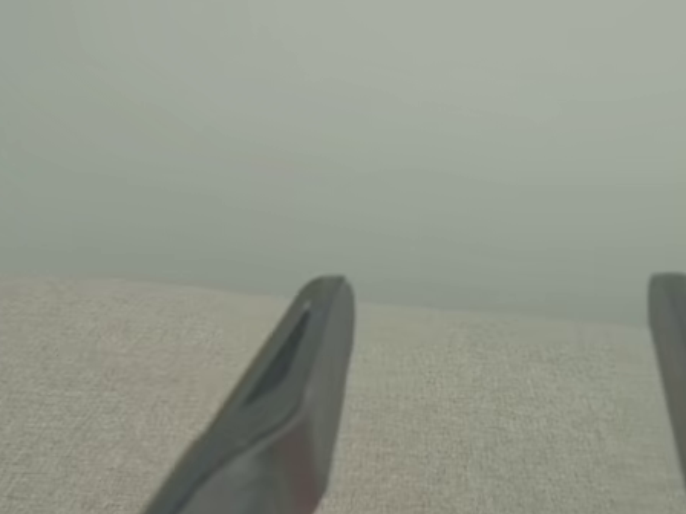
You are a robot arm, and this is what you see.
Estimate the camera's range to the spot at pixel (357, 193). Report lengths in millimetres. 724 mm
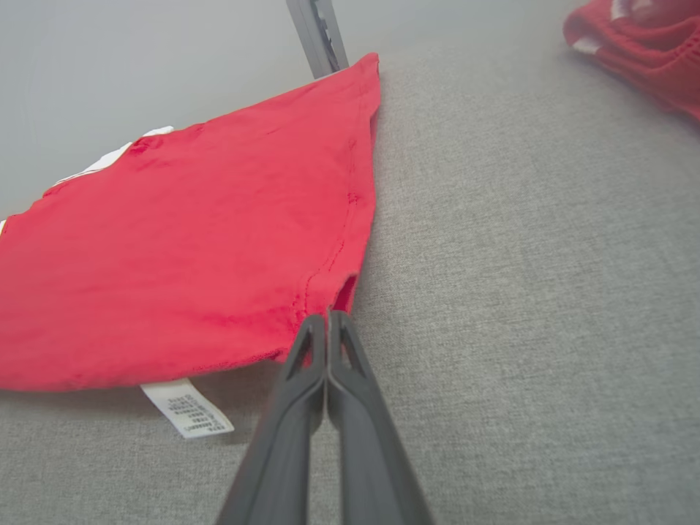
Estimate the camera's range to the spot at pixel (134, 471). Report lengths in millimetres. 149 mm
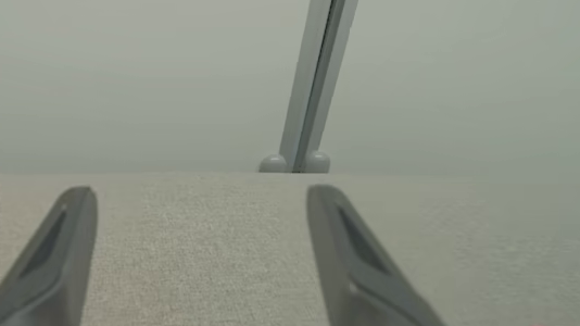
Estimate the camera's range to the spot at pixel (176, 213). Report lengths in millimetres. 371 mm
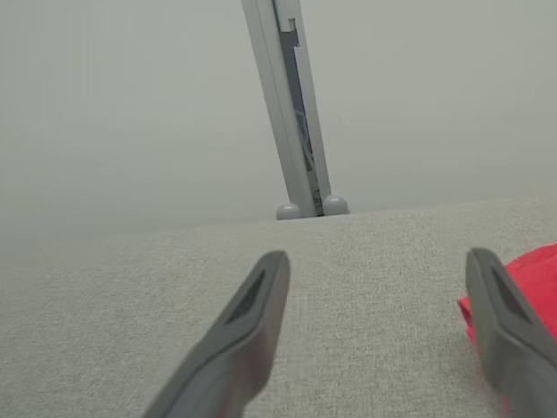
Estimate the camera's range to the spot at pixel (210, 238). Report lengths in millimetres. 400 mm
